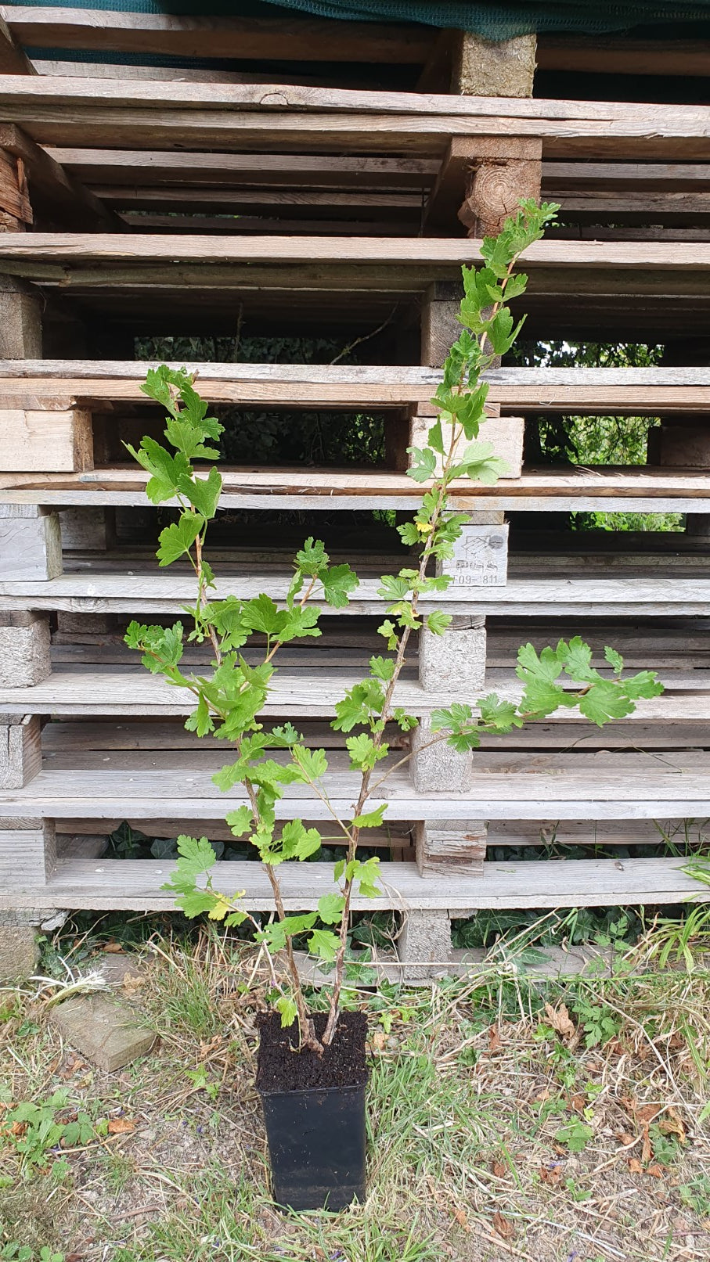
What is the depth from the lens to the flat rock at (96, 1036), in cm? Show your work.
Edge pixels: (71, 998), (133, 1059)
Actual size across the view ≈ 27.5 cm
Apparent size = sqrt((133 - 71)^2 + (1059 - 998)^2) = 87 px
Focal length ≈ 840 px
Distance from the camera = focal length * actual size / apparent size = 840 * 27.5 / 87 = 265.5 cm
